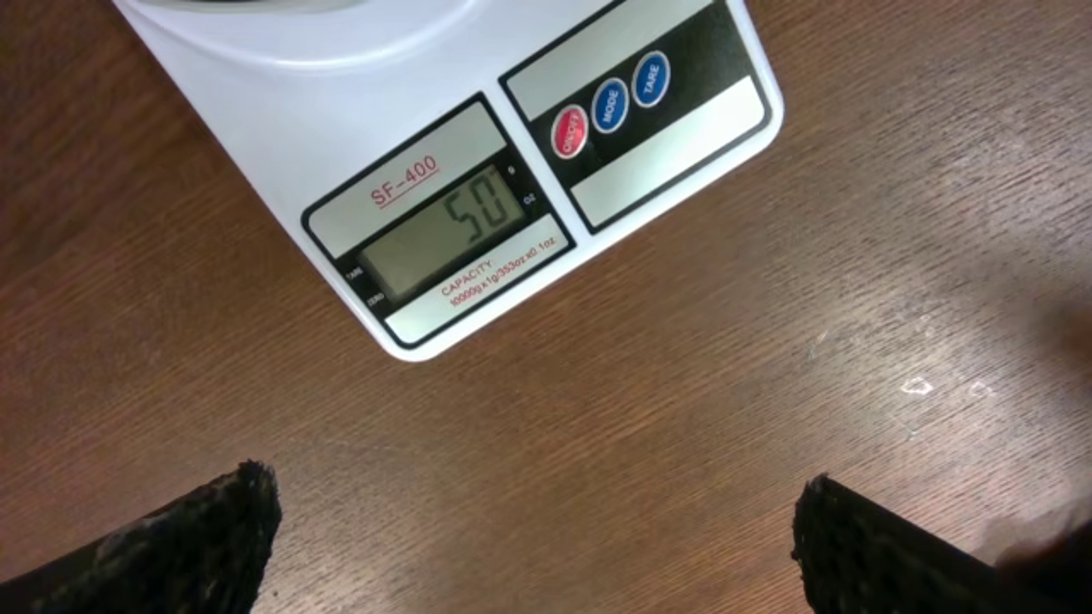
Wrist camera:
What's the grasp width for the display at pixel (475, 212) (centimeters)? Just the number.
1.8

I'd like the real length of the display at pixel (475, 212), please. I need it in centimeters. Just the number.
5.1

